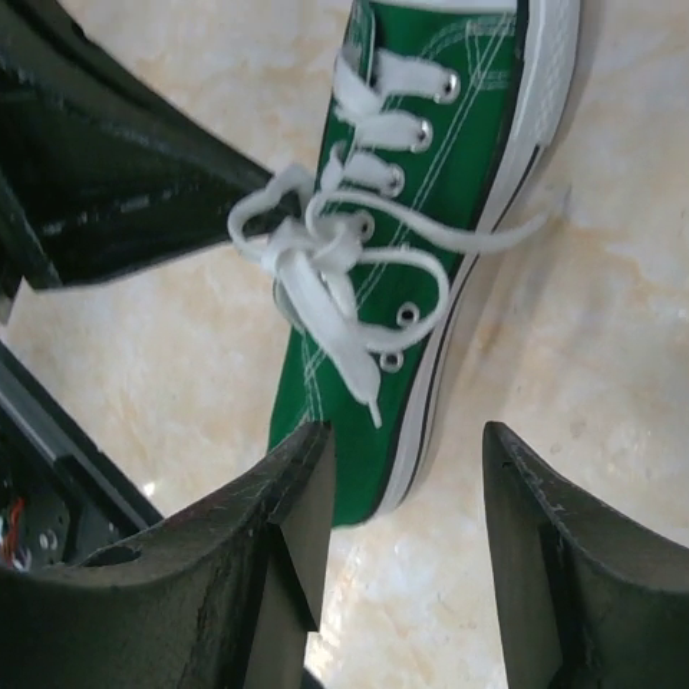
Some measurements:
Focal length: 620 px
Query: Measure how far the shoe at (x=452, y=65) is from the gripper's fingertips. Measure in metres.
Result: Estimated at 0.121 m.
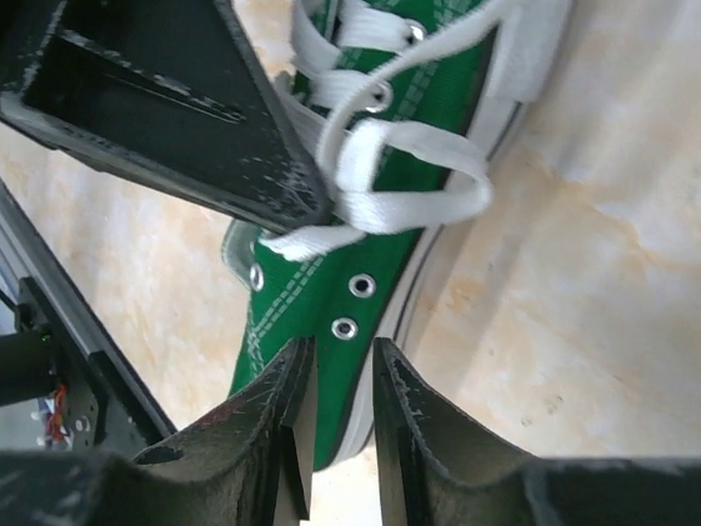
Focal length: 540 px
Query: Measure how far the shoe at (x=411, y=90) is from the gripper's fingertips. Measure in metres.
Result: Estimated at 0.075 m.
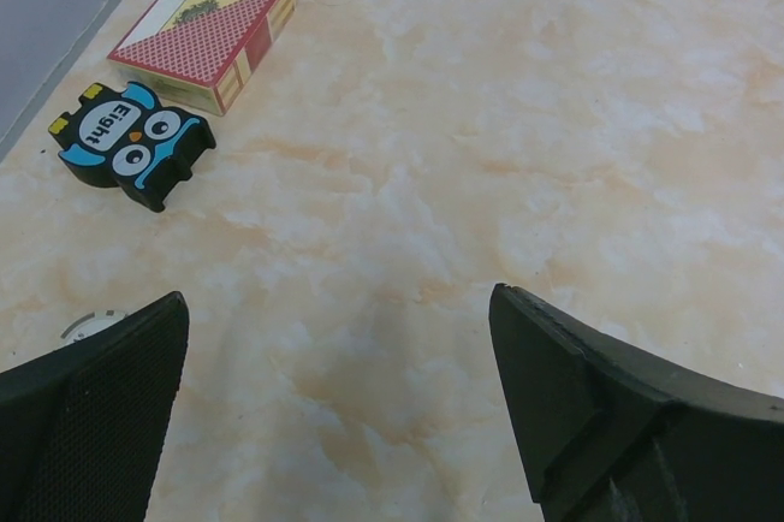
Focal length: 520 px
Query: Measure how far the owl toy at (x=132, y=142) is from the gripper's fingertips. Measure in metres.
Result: Estimated at 0.150 m.
